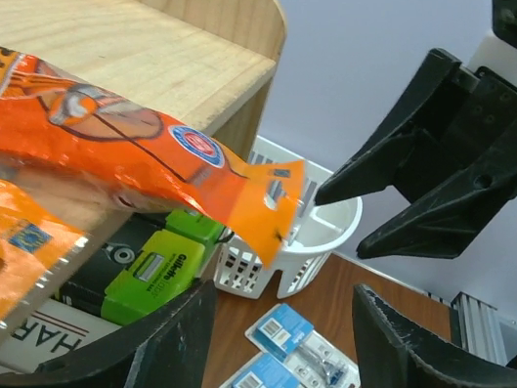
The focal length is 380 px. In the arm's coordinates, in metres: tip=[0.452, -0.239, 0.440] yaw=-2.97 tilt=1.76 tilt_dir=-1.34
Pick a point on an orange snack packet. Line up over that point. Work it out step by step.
Orange snack packet: at (53, 121)
Spot straight below the gripper: (282, 289)
Gap right in the picture ≈ -0.092 m
Gap up in the picture ≈ 0.021 m
Picture right, in the arm's axes = (cos(yaw), sin(yaw)) = (cos(-2.97), sin(-2.97)) = (-0.985, -0.171)
Picture up, in the arm's axes = (-sin(yaw), cos(yaw)) = (0.171, -0.985)
Move = gap right × picture right + gap up × picture up = -0.092 × (-0.985, -0.171) + 0.021 × (0.171, -0.985) = (0.094, -0.005) m
New position = tip + move = (0.452, -0.239) + (0.094, -0.005) = (0.546, -0.244) m
Length of the move = √(0.094² + (-0.005)²) = 0.094 m
Already lined up (within 0.02 m)? 0.094 ≥ 0.02, so no
